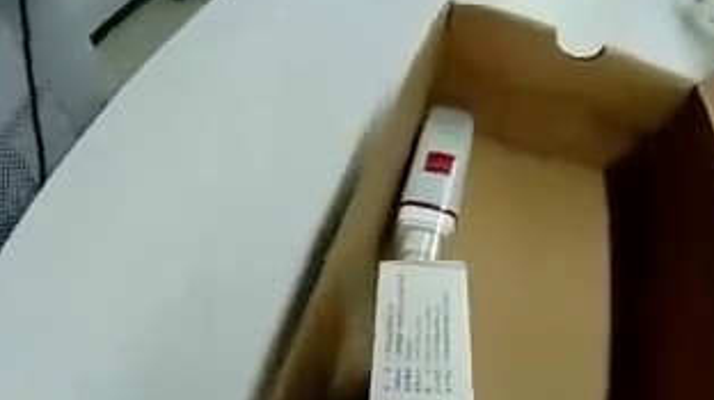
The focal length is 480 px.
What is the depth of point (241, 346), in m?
0.201
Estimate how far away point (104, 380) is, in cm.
17.6
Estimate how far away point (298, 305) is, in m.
0.219
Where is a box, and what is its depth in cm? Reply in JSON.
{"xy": [667, 341], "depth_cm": 19.9}
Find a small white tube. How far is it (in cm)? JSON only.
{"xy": [429, 209], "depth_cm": 22.6}
